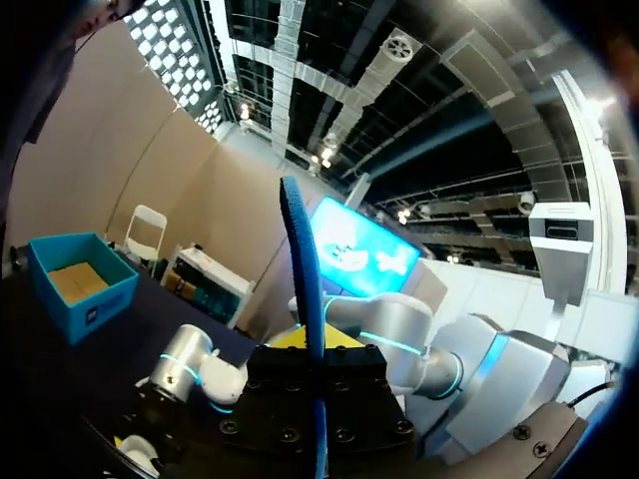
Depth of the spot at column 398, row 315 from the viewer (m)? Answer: Around 0.316 m
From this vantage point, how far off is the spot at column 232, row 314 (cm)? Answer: Around 176.2 cm
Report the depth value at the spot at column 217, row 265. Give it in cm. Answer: Around 186.5 cm
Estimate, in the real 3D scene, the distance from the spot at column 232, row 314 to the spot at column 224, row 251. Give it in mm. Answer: Around 742 mm
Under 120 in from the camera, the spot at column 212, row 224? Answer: Yep
